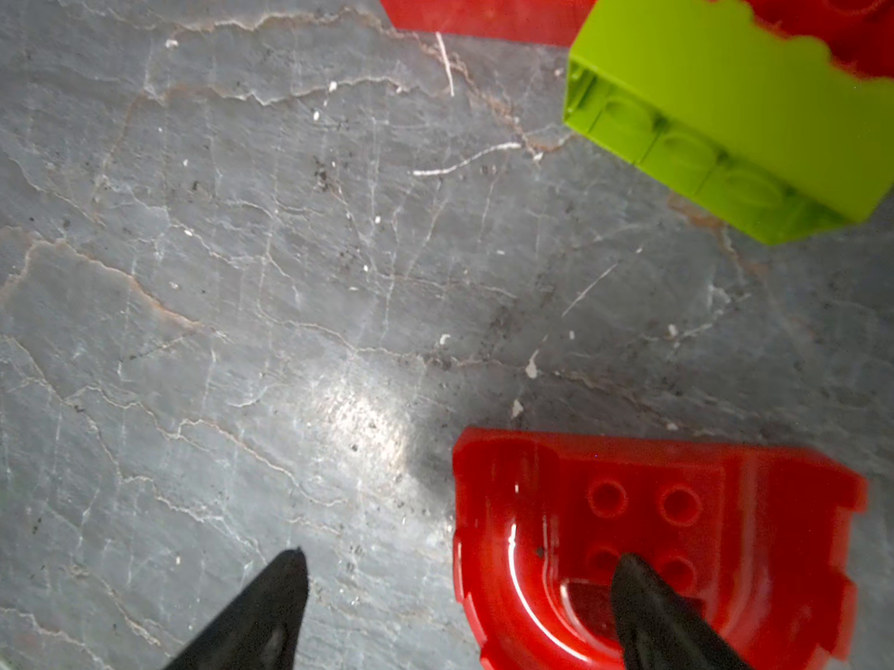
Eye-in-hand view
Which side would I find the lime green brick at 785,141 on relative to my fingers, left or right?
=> Right
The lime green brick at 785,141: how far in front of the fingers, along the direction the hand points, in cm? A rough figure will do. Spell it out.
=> Two centimetres
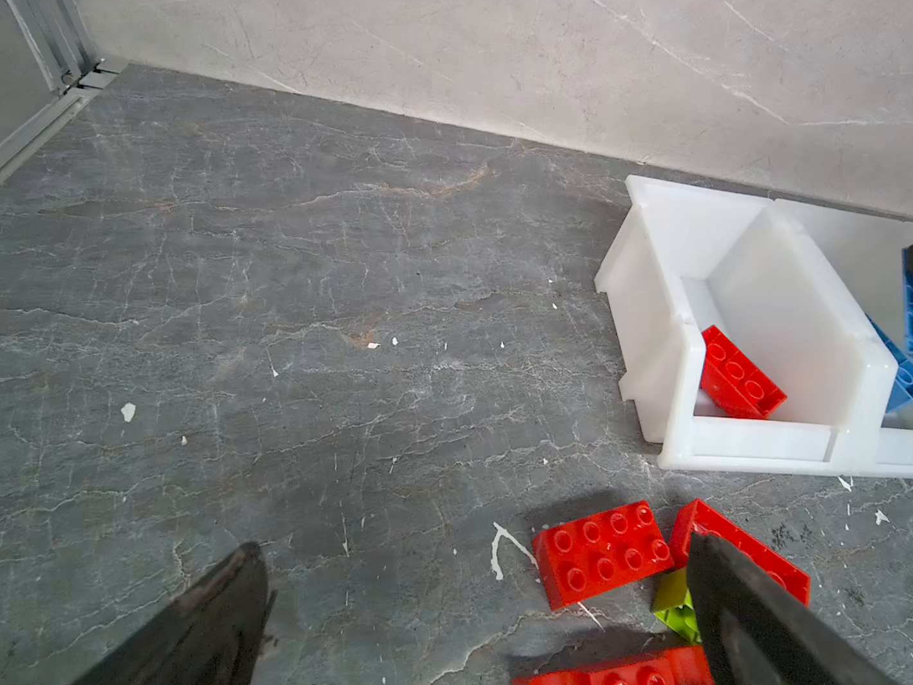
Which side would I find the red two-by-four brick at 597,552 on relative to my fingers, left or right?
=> Right
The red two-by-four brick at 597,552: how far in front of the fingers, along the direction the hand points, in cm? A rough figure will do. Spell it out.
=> Eight centimetres
